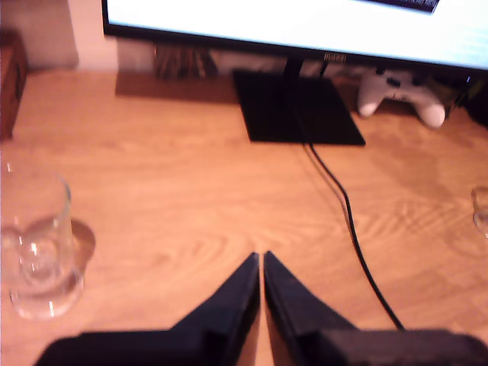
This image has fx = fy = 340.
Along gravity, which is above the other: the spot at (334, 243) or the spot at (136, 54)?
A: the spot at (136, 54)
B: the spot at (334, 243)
A
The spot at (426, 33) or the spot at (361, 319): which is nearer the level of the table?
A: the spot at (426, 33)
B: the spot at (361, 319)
B
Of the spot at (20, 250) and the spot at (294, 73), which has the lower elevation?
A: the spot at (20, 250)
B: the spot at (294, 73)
B
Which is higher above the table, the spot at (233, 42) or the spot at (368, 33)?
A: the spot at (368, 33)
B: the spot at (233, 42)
A
